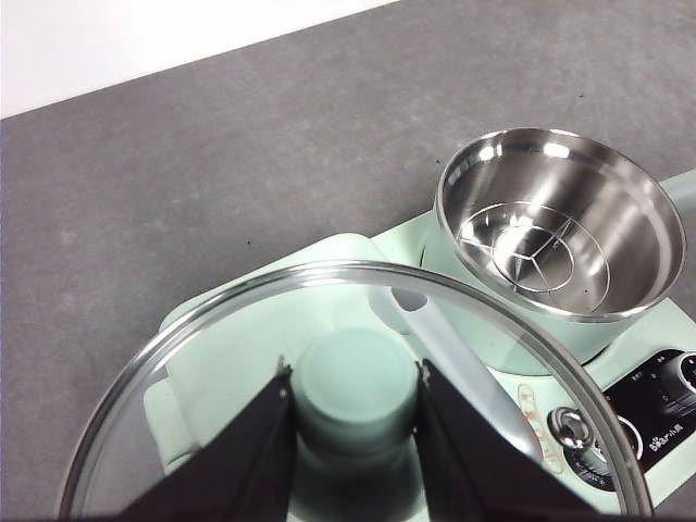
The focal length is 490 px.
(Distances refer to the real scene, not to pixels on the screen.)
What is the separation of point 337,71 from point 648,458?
1.704 feet

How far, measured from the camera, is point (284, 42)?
0.649 meters

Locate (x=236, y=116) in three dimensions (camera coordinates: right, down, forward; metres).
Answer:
(-0.136, -0.165, 0.563)

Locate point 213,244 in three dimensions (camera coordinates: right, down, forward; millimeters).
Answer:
(-133, -16, 461)

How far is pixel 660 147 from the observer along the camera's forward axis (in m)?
0.570

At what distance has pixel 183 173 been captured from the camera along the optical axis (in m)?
0.510

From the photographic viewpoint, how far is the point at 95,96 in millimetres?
569

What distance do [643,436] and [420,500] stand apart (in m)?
0.282

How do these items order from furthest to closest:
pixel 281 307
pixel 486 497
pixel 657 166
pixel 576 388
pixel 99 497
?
1. pixel 657 166
2. pixel 281 307
3. pixel 576 388
4. pixel 99 497
5. pixel 486 497

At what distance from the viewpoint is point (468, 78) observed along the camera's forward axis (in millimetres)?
624

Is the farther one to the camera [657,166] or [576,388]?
[657,166]

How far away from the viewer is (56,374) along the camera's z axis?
38.5cm

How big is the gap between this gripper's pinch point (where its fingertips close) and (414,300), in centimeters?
17.2

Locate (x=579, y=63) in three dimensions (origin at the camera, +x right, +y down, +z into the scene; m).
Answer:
(0.293, -0.261, 0.654)

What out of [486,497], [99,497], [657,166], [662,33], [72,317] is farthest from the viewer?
[662,33]

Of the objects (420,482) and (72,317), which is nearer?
(420,482)

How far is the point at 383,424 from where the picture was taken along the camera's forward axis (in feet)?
0.316

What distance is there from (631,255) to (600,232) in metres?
0.030

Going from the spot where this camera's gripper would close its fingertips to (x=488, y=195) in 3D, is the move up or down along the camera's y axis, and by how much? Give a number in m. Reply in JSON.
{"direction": "up", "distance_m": 0.079}

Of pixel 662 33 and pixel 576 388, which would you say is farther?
pixel 662 33

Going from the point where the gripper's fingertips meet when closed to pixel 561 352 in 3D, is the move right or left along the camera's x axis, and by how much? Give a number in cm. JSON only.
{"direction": "right", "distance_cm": 6.7}

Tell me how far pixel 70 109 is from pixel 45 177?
105 mm

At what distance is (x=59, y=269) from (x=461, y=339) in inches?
14.16

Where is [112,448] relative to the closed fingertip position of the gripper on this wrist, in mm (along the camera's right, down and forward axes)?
(-71, 24, 20)

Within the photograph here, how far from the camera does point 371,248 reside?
363 mm

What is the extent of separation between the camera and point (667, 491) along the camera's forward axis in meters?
0.305

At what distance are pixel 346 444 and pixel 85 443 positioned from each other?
8.7 centimetres
